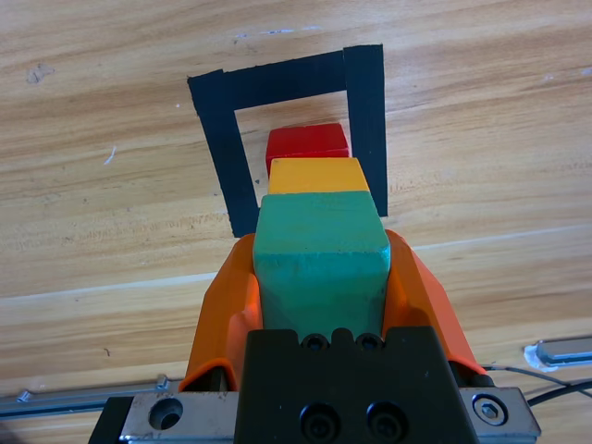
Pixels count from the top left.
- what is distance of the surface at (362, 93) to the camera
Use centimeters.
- Approximately 19.5 centimetres.
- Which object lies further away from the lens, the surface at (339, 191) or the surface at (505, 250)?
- The surface at (505, 250), it's more distant.
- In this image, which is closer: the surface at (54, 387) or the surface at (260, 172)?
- The surface at (260, 172) is nearer.
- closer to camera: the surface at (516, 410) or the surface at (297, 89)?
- The surface at (516, 410) is the nearer one.
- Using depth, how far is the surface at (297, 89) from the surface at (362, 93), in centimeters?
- Somewhere around 3.5 centimetres.
